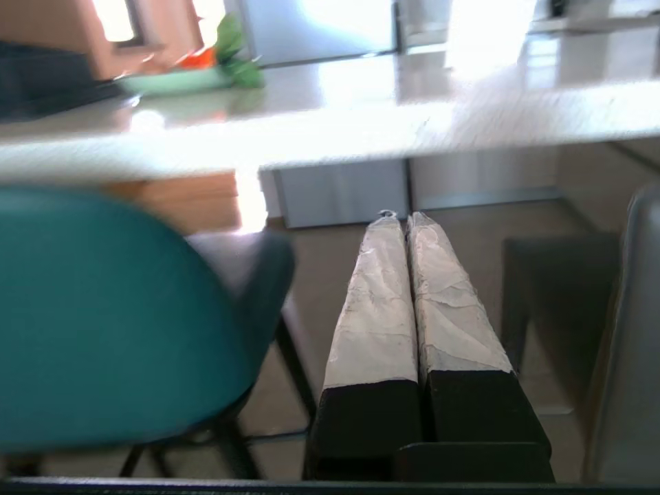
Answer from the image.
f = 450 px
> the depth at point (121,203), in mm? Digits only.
343
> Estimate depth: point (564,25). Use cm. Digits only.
209.1
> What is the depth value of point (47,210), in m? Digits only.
0.325
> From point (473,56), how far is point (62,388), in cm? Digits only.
56.3
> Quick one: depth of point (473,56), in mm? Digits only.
517
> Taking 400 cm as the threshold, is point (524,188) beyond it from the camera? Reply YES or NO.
NO
